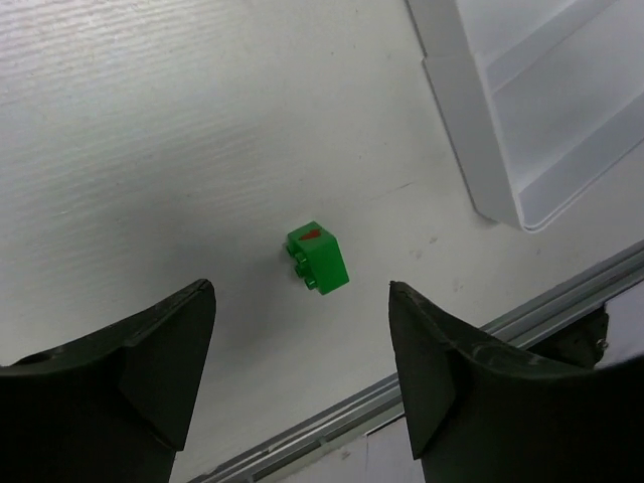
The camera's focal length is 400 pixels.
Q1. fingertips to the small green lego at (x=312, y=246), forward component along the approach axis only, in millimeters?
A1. 58 mm

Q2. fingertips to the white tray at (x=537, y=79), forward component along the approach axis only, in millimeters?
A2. 180 mm

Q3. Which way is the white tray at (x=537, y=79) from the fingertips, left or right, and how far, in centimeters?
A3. 15.9 cm to the right

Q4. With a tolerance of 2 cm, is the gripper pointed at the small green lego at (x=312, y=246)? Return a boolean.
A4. false

